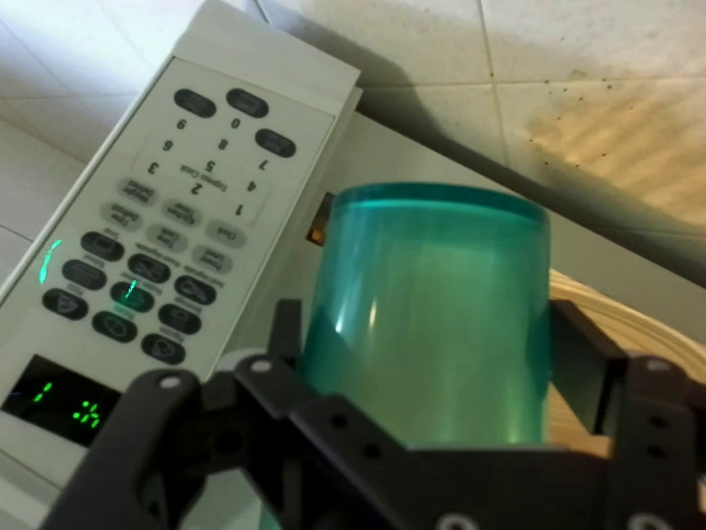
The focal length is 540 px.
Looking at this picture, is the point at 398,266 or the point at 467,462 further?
the point at 398,266

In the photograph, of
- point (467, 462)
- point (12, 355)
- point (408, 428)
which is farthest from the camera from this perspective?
point (12, 355)

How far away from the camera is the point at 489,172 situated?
31.0cm

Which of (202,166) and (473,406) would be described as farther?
(202,166)

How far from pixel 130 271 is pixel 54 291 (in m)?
0.026

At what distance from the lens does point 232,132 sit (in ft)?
0.718

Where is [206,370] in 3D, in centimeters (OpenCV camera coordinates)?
(-5.2, 3.7, 18.7)

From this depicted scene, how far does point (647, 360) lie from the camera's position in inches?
4.98

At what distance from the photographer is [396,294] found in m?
0.143

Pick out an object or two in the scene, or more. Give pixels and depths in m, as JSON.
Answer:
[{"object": "display", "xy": [62, 402], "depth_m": 0.171}, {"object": "translucent green cup", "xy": [433, 287], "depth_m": 0.143}, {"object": "keypad", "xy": [160, 242], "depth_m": 0.196}]

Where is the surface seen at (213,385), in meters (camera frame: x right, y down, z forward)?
(-0.031, 0.027, 0.119)

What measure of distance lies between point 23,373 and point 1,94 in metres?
0.390

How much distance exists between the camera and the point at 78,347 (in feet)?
0.580

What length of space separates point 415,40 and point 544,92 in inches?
2.47

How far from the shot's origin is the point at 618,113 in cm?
24.7

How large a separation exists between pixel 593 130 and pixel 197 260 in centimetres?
19.1

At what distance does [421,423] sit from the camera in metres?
0.134

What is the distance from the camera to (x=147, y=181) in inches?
7.93
